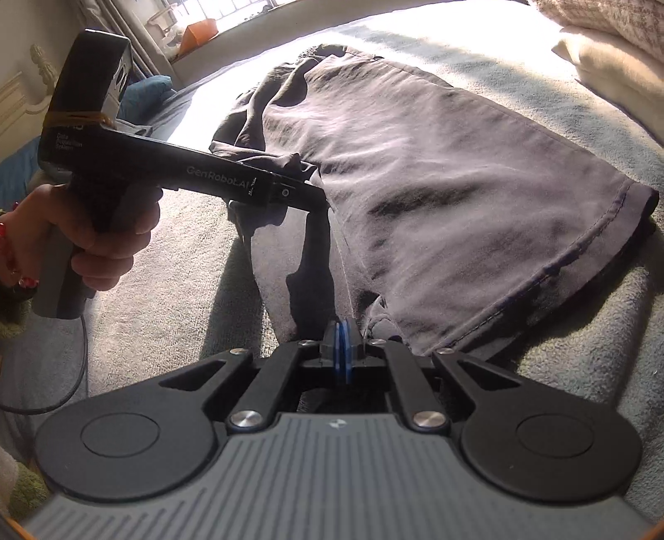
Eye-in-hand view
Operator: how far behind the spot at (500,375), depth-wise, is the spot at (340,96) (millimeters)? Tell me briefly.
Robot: About 253 millimetres.
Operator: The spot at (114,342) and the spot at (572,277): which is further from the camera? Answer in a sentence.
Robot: The farther one is the spot at (114,342).
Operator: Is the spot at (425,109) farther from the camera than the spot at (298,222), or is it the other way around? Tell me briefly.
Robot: The spot at (425,109), by depth.
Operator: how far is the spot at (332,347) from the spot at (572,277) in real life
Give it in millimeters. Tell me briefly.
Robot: About 119 millimetres apart.
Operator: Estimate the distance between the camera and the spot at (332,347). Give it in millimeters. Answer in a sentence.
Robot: The camera is 99 millimetres from the spot at (332,347).
